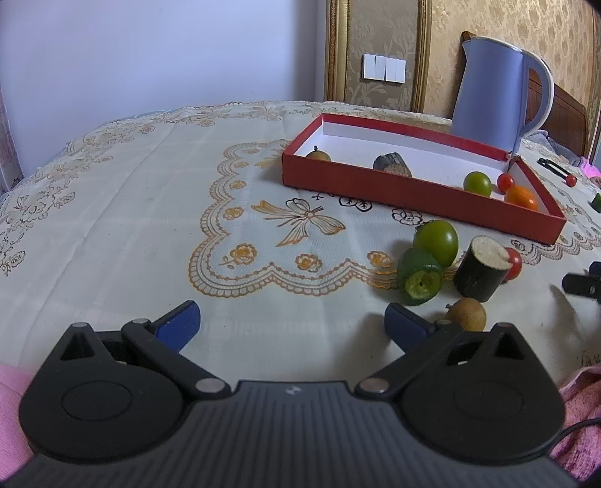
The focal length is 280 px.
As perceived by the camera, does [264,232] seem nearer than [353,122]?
Yes

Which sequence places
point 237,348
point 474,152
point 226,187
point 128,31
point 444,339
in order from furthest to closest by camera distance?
point 128,31
point 474,152
point 226,187
point 237,348
point 444,339

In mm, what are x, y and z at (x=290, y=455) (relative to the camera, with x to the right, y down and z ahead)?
(-1, 40, 40)

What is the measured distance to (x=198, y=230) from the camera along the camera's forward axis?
21.5cm

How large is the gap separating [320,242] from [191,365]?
0.489 feet

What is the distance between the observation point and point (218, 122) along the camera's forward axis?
0.47 metres

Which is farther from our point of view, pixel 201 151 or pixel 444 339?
pixel 201 151

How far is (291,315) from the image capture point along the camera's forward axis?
0.503ft

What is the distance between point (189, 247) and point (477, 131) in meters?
0.50

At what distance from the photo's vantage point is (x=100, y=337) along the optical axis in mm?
79

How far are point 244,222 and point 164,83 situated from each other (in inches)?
31.84

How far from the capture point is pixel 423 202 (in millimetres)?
233

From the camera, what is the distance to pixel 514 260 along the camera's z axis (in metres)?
0.16

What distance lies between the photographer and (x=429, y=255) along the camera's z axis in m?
0.16

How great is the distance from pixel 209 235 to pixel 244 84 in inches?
31.41

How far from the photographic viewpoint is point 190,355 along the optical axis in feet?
0.42

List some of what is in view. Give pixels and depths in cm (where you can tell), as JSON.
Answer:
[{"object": "green fruit", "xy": [437, 237], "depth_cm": 17.2}, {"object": "tomato", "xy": [514, 264]}, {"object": "dark chunk", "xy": [482, 267], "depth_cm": 14.5}, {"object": "brown fruit", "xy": [467, 314], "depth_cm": 12.7}]

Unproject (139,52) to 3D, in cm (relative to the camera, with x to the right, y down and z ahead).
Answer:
(-49.5, -59.6, 65.2)
